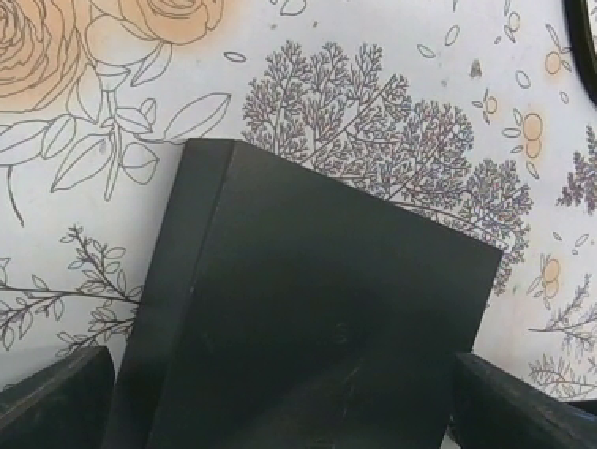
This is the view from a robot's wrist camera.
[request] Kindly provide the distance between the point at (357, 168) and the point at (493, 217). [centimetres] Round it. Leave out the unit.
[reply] 7
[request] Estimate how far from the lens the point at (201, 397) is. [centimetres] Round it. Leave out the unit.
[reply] 14
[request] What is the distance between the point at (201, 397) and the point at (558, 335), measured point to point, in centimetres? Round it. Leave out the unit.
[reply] 18
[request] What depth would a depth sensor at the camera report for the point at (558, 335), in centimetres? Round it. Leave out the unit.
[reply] 26
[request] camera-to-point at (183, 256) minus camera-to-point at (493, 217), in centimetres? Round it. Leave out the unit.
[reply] -8
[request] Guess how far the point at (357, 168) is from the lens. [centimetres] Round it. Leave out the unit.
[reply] 19
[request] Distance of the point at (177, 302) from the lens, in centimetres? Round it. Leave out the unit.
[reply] 14
